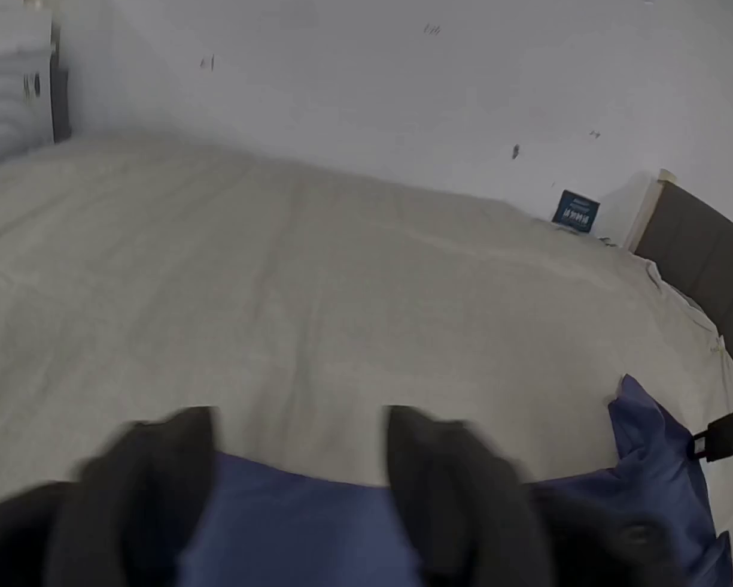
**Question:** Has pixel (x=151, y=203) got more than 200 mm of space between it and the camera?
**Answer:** Yes.

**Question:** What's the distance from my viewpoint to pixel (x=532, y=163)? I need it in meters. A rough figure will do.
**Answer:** 0.96 m.

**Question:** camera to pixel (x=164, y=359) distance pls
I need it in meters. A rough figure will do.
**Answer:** 0.27 m.

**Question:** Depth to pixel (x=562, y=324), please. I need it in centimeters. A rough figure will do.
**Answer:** 51 cm.

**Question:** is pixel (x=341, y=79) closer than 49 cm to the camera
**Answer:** No.

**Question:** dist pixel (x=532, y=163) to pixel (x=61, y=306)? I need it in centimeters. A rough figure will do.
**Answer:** 119 cm.

